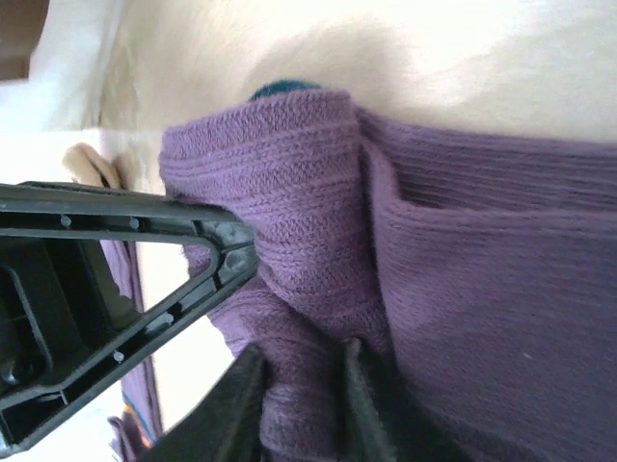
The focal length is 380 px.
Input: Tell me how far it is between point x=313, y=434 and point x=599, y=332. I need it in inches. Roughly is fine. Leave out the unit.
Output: 2
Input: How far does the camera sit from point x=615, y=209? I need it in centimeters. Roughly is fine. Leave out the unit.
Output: 6
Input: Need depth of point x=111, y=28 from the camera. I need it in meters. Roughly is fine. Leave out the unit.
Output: 0.22
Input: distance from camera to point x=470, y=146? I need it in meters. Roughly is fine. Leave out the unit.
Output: 0.07
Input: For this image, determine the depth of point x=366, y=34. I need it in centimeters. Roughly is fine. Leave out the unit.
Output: 9
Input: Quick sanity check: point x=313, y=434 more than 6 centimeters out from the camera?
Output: Yep
